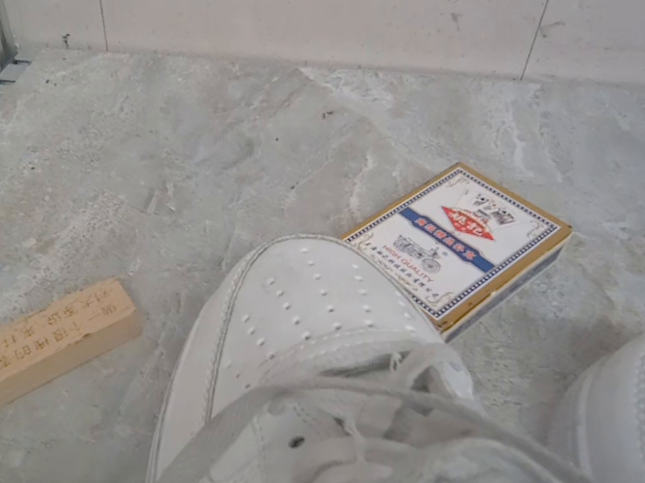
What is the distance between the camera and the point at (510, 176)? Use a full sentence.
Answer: Along the camera's viewing axis, the point at (510, 176) is 0.322 metres out.
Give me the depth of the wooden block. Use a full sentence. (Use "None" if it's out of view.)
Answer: The camera sees the wooden block at a depth of 0.210 metres.
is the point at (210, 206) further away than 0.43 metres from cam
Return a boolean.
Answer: false
